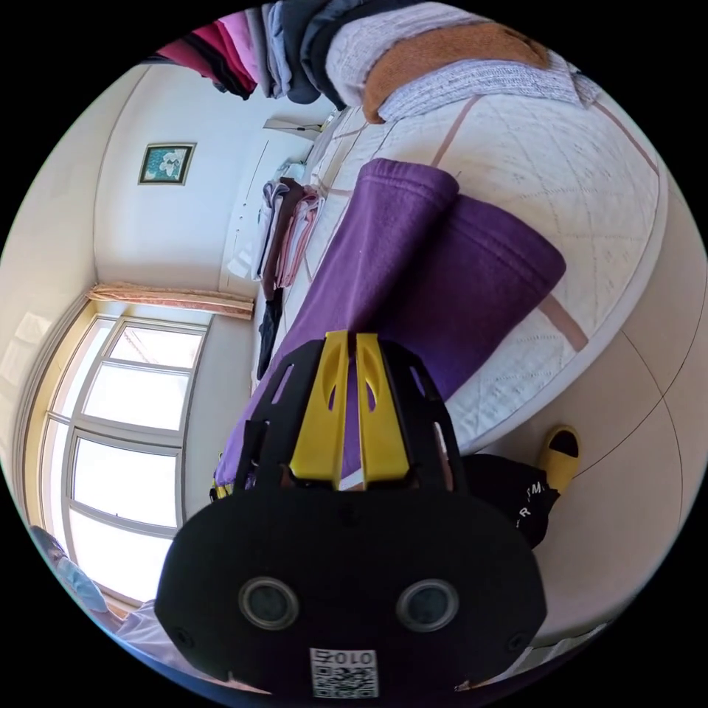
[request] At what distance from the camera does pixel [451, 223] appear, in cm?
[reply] Around 9.5 cm.
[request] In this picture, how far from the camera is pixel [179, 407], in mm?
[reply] Pixel [179, 407] sits about 1227 mm away.
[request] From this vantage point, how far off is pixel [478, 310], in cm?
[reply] Depth: 9.2 cm.
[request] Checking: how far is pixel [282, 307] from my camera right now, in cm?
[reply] Depth: 58.3 cm.
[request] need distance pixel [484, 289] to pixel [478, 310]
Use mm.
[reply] Close to 11 mm.
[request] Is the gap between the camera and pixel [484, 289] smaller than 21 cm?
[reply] yes
